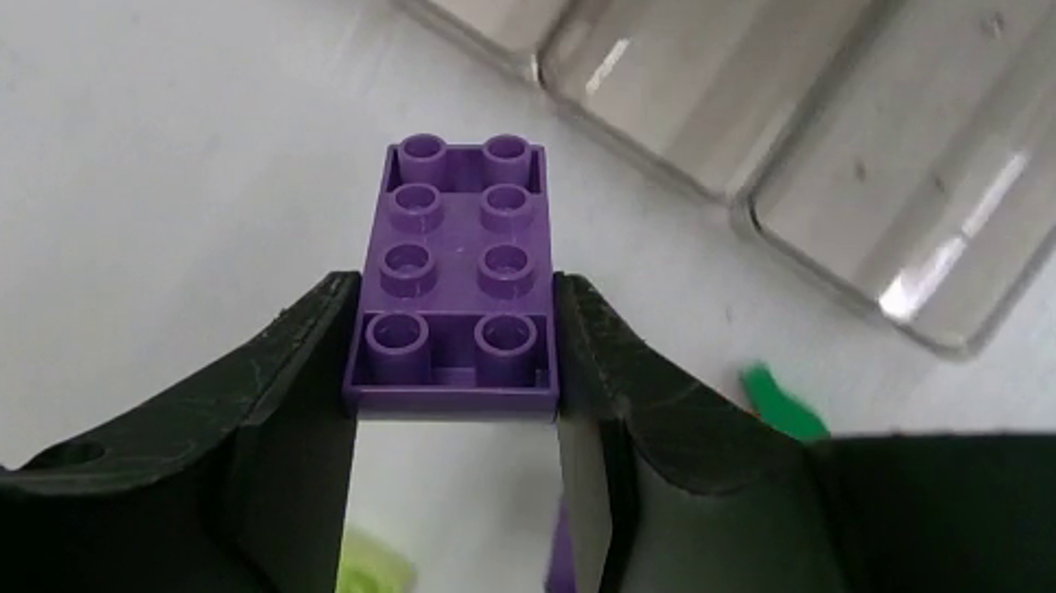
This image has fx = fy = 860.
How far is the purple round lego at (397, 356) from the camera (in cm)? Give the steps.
Physical span ≈ 1.1 cm
Edge pixels: (397, 314), (397, 384)
Span in pixels = 384 − 314 = 70 px
Distance = focal length × physical span ÷ span in pixels = 860 × 1.1 ÷ 70 = 13.5 cm
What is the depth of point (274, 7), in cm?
34.8
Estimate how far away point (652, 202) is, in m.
0.321
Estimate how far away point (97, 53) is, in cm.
36.0
